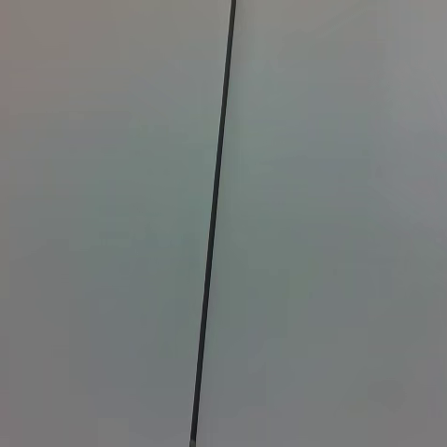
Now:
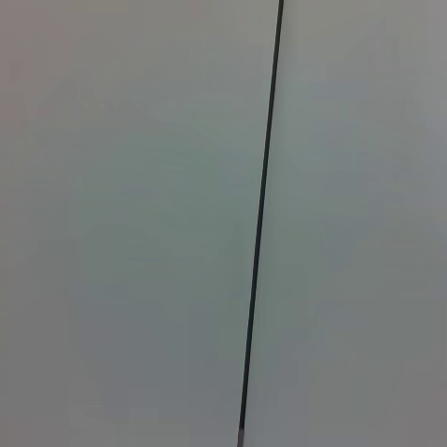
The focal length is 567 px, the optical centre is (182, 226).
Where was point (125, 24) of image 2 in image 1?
out of view
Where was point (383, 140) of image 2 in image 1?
[343, 123]
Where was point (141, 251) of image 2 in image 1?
[80, 245]
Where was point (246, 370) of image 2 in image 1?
[199, 375]
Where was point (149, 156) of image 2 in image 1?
[89, 140]
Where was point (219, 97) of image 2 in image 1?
[167, 76]
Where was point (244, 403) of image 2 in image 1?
[196, 411]
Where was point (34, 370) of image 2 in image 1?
out of view
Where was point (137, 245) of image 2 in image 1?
[76, 239]
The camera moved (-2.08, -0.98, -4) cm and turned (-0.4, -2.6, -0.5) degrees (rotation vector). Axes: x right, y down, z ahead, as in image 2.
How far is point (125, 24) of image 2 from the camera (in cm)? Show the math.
In image 1: out of view, so can't triangulate
Depth by eye ≈ 45.1 cm
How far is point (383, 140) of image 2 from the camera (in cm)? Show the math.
In image 1: (343, 123)
Lens distortion: small
Corrected for the turn = (343, 123) rotated by (0.4, 2.6, 0.5) degrees = (372, 119)
Disparity in y = 119 − 140 = -21 px
Pixels from centre = 119 − 226 = -107 px
Depth = (focal length × move down − pixels from centre × move ahead) ÷ disparity = (567 × (-0.98) − (-107) × (-4)) ÷ (-21) = (-555.66 − 428) ÷ (-21) = -983.66 ÷ (-21) = 46.8 cm
